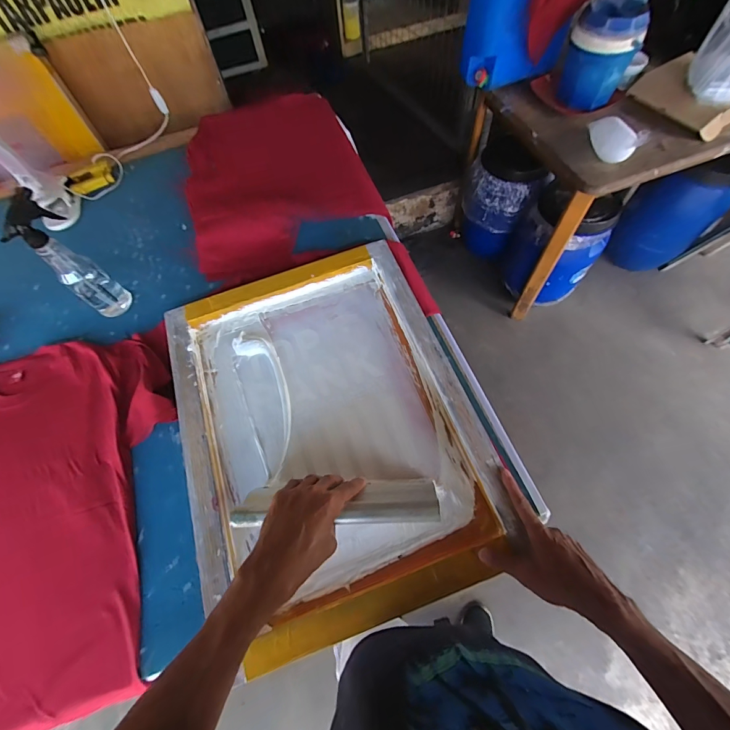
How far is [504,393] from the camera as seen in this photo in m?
1.762

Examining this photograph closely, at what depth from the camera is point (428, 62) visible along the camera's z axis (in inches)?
68.69

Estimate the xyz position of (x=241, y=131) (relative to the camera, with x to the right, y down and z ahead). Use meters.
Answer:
(-0.322, -0.607, 0.929)

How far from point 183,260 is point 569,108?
1.287m

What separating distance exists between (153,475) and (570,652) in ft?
4.374

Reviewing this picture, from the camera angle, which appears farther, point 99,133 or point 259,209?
point 99,133

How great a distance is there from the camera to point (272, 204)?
0.790m

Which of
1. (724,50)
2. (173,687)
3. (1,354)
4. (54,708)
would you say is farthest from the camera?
(724,50)

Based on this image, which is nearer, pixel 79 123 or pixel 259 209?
pixel 259 209

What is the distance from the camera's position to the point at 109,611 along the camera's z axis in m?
0.512

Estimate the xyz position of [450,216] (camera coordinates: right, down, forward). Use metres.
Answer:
(0.473, -0.821, 1.978)

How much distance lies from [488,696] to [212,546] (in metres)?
0.392

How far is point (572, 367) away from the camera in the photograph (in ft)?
5.266

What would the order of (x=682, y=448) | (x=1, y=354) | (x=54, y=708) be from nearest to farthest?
(x=54, y=708) → (x=1, y=354) → (x=682, y=448)

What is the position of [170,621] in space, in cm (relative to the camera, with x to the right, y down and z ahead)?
(-27.6, 36.5, 50.9)

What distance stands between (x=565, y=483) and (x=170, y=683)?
157.1cm

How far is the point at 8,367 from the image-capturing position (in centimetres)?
71.3

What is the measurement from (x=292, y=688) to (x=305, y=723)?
0.103 m

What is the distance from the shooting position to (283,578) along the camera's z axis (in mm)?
356

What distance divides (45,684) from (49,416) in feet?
1.335

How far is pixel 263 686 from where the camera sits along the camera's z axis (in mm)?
1207

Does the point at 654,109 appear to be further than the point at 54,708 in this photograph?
Yes

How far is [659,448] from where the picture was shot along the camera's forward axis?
1.469 metres
